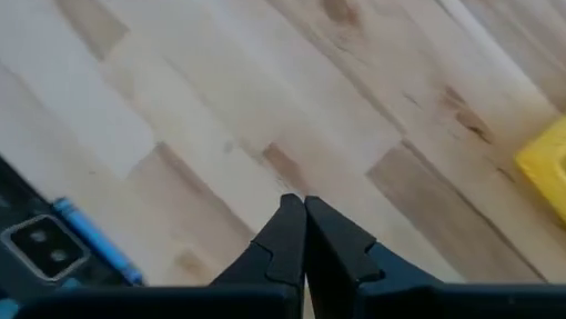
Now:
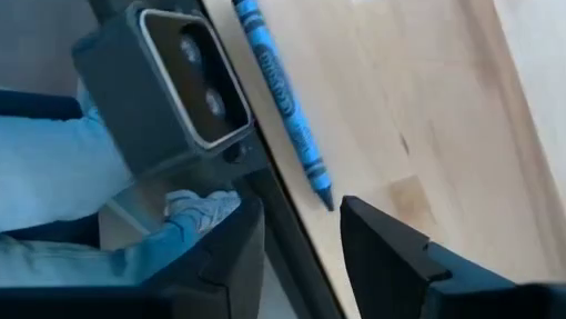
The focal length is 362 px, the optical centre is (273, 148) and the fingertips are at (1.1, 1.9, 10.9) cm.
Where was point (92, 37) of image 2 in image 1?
out of view
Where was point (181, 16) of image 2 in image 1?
[32, 221]
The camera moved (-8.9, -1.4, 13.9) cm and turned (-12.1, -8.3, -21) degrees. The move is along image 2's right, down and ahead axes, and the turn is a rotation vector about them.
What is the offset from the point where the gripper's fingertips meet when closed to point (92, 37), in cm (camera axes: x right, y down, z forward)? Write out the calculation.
Same point in image 1: out of view, so can't triangulate
Depth by eye ≈ 10.1 cm
Right of the camera = (x - centre x) · depth / focal length = (92 - 273) · 10.1 / 362 = -5.0 cm
Down from the camera = (y - centre y) · depth / focal length = (37 - 148) · 10.1 / 362 = -3.1 cm
From the fingertips = (right, down, depth) - fingertips = (-5.0, -3.1, 10.1) - (1.1, 1.9, 10.9) = (-6.1, -5.0, -0.8) cm
Between the fingers? no
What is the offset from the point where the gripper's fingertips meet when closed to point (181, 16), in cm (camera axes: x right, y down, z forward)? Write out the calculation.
Same point in image 1: (32, 221)
Lens distortion: small
With the camera's turn undone = (32, 221) rotated by (12.1, 8.3, 21) degrees = (104, 68)
Shift in x = 104 - 181 = -77 px
Pixels from centre = 104 - 273 = -169 px
Depth = (focal length · move right - pixels from centre · move ahead) / shift = (362 · (-8.9) - (-169) · 13.9) / (-77) = (-3221.8 - (-2349.1)) / (-77) = -872.7 / (-77) = 11.3 cm
Right of the camera = (x - centre x) · depth / focal length = (181 - 273) · 11.3 / 362 = -2.9 cm
Down from the camera = (y - centre y) · depth / focal length = (16 - 148) · 11.3 / 362 = -4.1 cm
From the fingertips = (right, down, depth) - fingertips = (-2.9, -4.1, 11.3) - (1.1, 1.9, 10.9) = (-4.0, -6.0, 0.4) cm
Between the fingers? no
